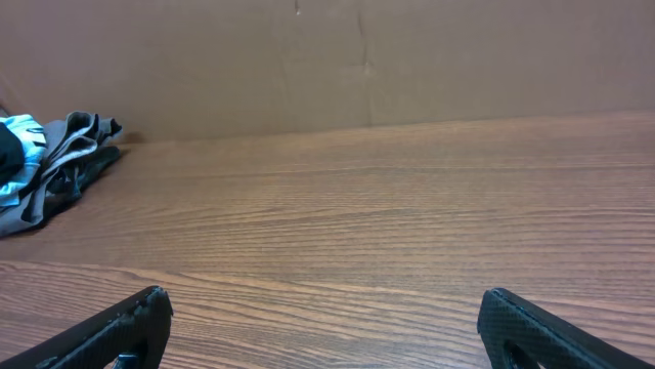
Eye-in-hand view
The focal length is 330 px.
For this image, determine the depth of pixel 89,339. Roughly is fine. Depth: 6 cm.
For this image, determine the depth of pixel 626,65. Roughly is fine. Depth: 48 cm.
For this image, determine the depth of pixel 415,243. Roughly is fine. Depth: 35 cm.
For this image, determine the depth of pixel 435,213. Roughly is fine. Depth: 38 cm.
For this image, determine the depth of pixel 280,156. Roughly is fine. Depth: 59 cm.
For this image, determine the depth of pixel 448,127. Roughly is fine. Depth: 56 cm.
